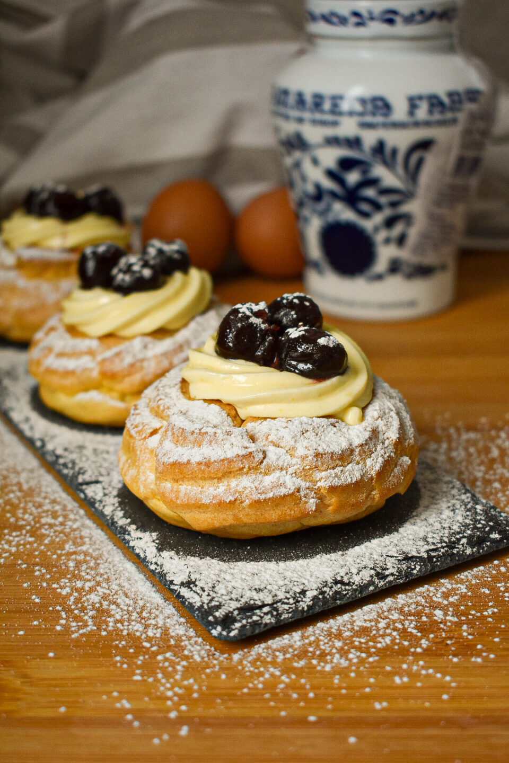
true distance the pastry cream swirl near [280, 385] to the dark cherry near [311, 353] (cm): 1.3
the brown egg near [191, 220] or the golden baked pastry near [265, 449] farther away: brown egg
the pastry cream swirl near [280, 385] distance from viewpoint (cm): 36.1
